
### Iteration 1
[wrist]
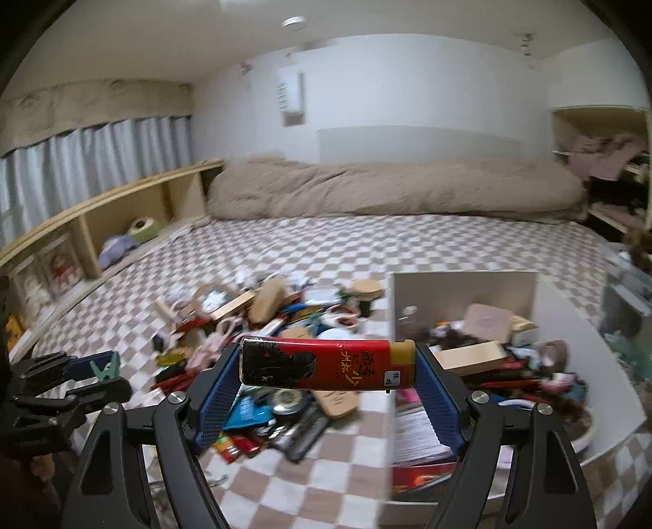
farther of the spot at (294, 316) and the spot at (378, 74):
the spot at (378, 74)

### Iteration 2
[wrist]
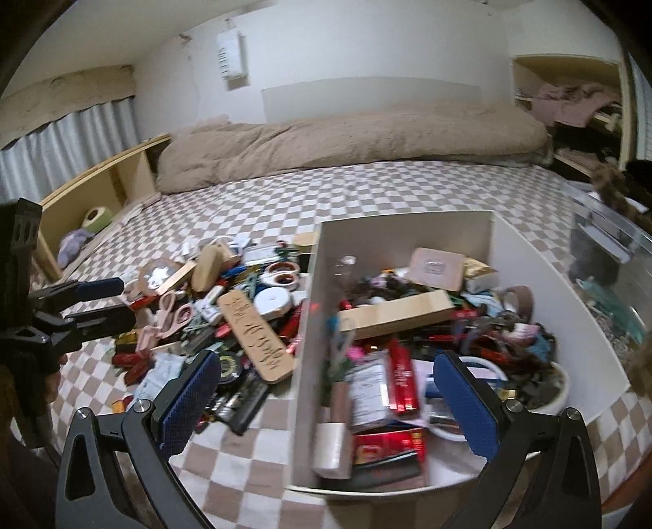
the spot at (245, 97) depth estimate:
1.007 m
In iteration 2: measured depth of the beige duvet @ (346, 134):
0.882 m

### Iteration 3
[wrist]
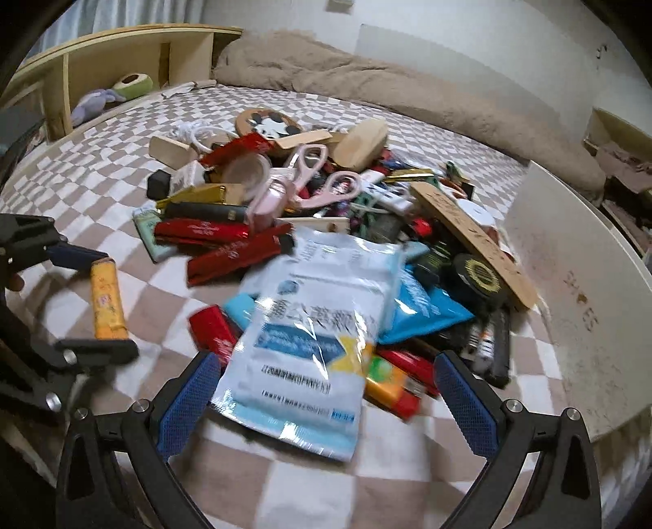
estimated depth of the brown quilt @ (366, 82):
0.732 m
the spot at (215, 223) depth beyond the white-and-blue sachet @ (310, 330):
0.057 m
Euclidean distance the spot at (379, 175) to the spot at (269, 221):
0.165 m

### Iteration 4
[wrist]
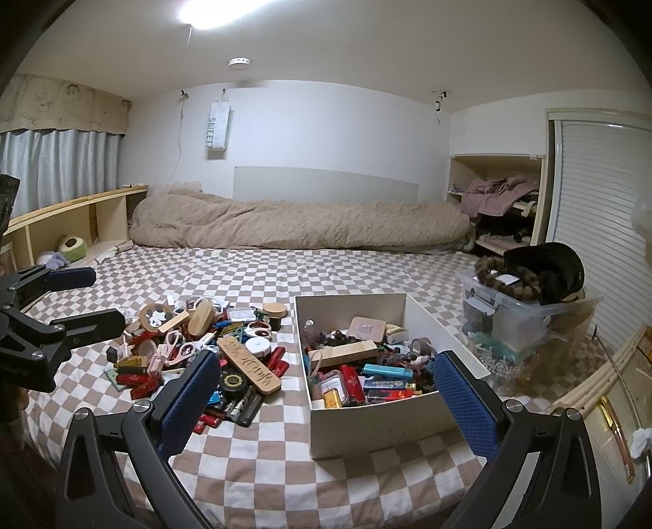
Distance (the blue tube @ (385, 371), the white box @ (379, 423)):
0.118 m
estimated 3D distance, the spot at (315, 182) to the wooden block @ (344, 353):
1.213 m
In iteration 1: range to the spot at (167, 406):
0.064 m
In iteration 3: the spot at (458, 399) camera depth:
0.080 m
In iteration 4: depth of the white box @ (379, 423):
0.269 m
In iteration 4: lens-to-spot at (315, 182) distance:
1.412 m
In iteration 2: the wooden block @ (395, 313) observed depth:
0.255 m
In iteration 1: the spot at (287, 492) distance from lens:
0.185 m
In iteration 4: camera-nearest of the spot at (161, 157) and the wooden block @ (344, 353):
the wooden block @ (344, 353)
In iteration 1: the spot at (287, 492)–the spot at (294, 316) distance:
0.309 m
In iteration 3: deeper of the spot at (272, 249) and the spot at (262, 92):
the spot at (262, 92)
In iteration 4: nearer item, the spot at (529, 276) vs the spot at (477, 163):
the spot at (529, 276)
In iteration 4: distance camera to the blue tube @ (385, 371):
0.379 m
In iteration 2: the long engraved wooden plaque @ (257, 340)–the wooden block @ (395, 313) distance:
0.166 m
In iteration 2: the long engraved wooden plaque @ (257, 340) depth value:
0.294 m
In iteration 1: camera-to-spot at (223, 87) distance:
1.113 m
